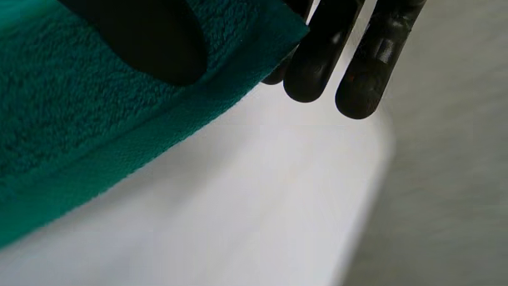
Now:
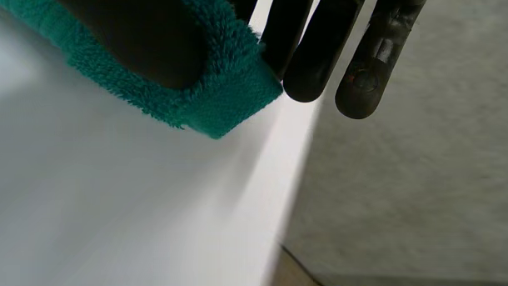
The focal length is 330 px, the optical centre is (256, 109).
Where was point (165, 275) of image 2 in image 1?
out of view
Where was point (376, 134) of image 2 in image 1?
[376, 271]
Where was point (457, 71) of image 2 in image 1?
[467, 241]
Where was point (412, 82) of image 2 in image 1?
[421, 237]
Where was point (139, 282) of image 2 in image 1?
out of view
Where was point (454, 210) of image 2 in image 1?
out of view
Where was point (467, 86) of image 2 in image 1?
[475, 258]
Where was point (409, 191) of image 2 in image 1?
out of view
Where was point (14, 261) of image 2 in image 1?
out of view
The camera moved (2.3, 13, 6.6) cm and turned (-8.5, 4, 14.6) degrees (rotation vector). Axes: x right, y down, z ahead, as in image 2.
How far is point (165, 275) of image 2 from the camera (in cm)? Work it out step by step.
In image 1: out of view, so can't triangulate
Depth ~ 14.9 cm
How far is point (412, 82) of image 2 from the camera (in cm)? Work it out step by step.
In image 1: (421, 237)
Lens distortion: small
With the camera's turn undone = (421, 237) rotated by (8.5, -4, -14.6) degrees = (407, 142)
Parallax in y = 142 - 82 = 60 px
Pixels from centre = 142 - 109 = 33 px
Depth = (focal length * move down - pixels from centre * move ahead) / parallax = (330 * 13 - 33 * 6.6) / 60 = (4290 - 217.8) / 60 = 4072.2 / 60 = 67.9 cm
